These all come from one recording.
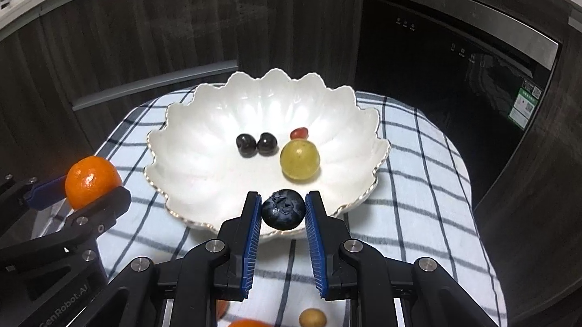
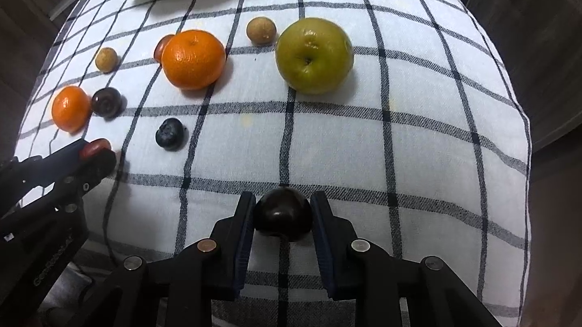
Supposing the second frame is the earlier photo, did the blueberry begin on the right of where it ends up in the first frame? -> no
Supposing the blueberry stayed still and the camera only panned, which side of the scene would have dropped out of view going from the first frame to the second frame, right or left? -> left
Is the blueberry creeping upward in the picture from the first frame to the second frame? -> yes
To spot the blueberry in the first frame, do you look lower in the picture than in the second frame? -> yes
